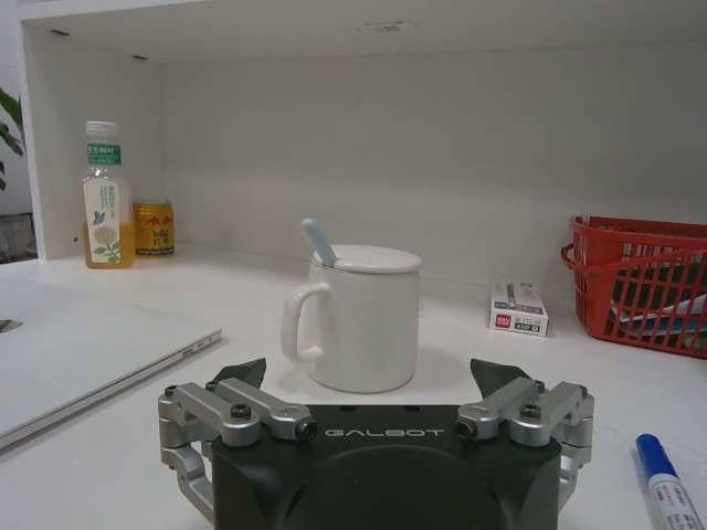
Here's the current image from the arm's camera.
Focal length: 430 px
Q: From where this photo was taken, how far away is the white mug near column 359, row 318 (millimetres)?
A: 304
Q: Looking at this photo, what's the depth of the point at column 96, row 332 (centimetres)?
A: 37.0
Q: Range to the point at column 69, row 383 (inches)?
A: 11.5
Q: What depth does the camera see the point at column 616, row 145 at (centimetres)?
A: 53.8
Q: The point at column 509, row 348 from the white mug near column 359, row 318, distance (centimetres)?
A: 18.9
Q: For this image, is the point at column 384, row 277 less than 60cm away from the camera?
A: Yes.
